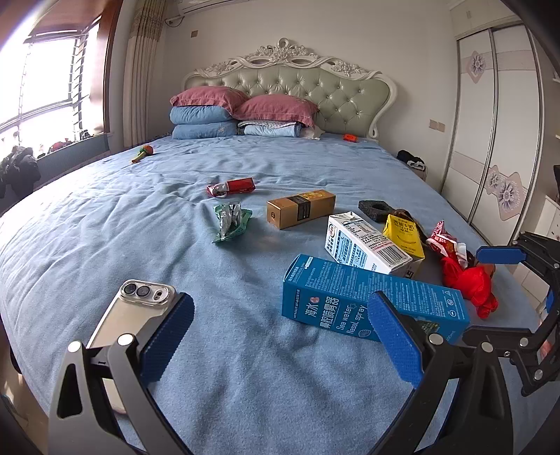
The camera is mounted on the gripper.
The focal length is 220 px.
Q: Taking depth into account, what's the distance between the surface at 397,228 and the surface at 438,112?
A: Approximately 2.212 meters
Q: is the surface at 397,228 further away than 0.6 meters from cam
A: No
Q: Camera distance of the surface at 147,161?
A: Approximately 0.806 meters
